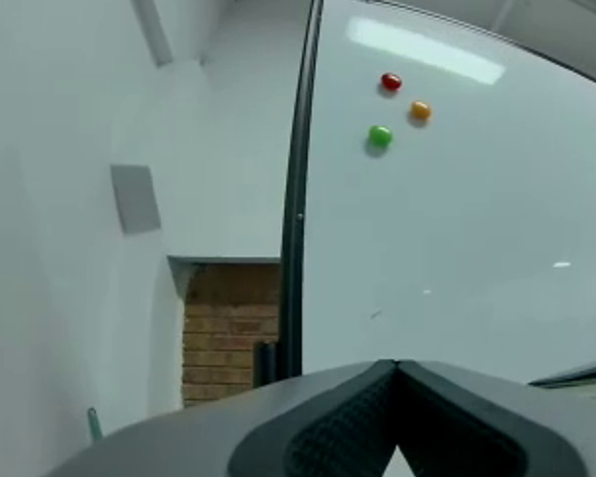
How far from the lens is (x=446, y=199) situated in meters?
0.300

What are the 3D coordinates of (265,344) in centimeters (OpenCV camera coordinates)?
(-2.8, 8.4, 24.0)

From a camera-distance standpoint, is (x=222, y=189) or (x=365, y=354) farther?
(x=222, y=189)

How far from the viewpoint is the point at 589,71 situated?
148.1 centimetres

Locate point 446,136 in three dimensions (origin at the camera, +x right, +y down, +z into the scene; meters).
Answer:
(0.184, -0.133, 0.331)

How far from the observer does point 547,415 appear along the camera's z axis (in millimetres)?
45

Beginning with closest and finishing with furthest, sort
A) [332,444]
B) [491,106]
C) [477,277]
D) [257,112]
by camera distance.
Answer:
1. [332,444]
2. [477,277]
3. [491,106]
4. [257,112]

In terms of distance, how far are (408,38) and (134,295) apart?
0.996 m

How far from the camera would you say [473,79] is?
1.241 feet

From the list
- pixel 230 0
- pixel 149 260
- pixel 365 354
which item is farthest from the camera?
pixel 230 0

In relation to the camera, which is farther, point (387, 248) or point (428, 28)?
point (428, 28)

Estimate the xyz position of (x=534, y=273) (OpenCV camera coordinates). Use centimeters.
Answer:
(26.7, 4.6, 26.9)

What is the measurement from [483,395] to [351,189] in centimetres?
25.6

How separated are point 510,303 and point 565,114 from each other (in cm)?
42.0

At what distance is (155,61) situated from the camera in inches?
42.37

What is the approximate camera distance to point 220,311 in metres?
1.111

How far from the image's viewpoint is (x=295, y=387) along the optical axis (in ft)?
0.274

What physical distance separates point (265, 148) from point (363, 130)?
0.906 metres

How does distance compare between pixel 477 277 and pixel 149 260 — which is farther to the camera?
pixel 149 260

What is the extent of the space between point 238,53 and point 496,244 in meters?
1.517

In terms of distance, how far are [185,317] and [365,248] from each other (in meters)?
0.992

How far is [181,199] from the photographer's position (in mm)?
1114

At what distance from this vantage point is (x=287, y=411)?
69 mm
